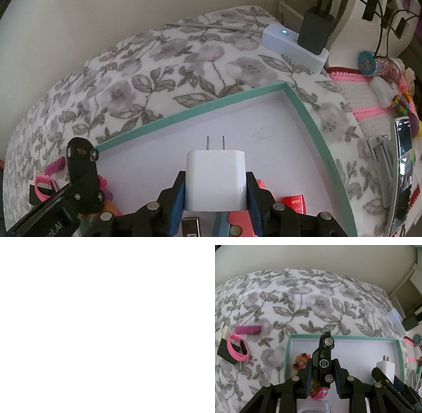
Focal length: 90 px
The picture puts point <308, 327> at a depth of 20.3 centimetres.
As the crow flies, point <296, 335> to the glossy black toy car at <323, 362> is 7.9 centimetres.
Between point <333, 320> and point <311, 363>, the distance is 13.9 centimetres.
